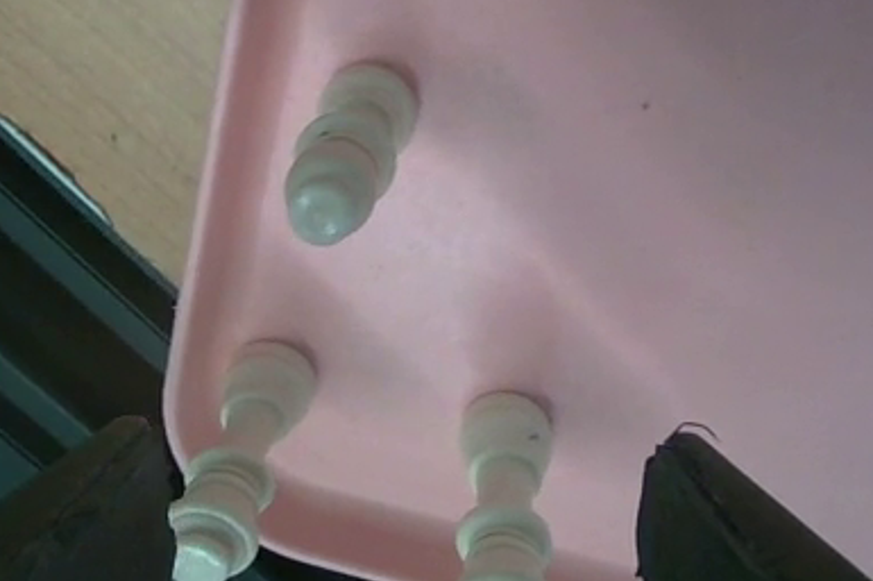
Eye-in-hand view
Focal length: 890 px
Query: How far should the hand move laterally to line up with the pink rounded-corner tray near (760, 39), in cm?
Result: 5.5 cm to the right.
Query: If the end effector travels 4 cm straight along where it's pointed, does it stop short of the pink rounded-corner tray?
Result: Yes.
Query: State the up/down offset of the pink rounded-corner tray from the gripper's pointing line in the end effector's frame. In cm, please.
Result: 2.8 cm up.
